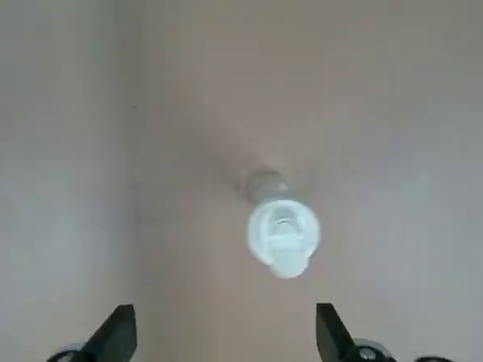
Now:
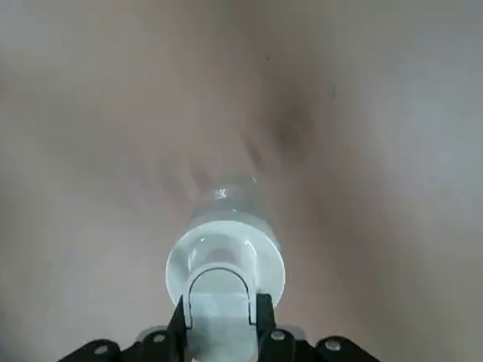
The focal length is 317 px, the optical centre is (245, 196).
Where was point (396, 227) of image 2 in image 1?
[191, 293]
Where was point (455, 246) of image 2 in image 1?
[235, 329]
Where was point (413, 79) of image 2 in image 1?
[245, 178]
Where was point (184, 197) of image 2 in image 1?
[21, 190]
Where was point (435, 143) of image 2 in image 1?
[246, 237]
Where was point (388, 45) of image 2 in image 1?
[235, 141]
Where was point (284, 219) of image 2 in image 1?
[99, 245]
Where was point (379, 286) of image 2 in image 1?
[161, 336]
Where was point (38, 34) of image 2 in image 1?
out of view
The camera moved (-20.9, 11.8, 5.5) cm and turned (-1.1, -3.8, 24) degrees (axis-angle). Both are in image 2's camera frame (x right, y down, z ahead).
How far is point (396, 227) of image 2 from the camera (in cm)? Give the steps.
Match in image 1: (191, 293)
Lens distortion: small
Corrected for the turn = (191, 293) rotated by (1.1, 3.8, -24) degrees = (254, 295)
Shift in x = 254 − 396 = -142 px
Pixels from centre = 254 − 245 = 9 px
Depth = (focal length × move right − pixels from centre × move ahead) / shift = (317 × (-20.9) − 9 × 5.5) / (-142) = (-6625.3 − 49.5) / (-142) = -6674.8 / (-142) = 47.0 cm
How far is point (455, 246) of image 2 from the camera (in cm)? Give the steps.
Match in image 1: (235, 329)
Lens distortion: small
Corrected for the turn = (235, 329) rotated by (1.1, 3.8, -24) degrees = (309, 311)
Shift in x = 309 − 455 = -146 px
Pixels from centre = 309 − 245 = 64 px
Depth = (focal length × move right − pixels from centre × move ahead) / shift = (317 × (-20.9) − 64 × 5.5) / (-146) = (-6625.3 − 352) / (-146) = -6977.3 / (-146) = 47.8 cm
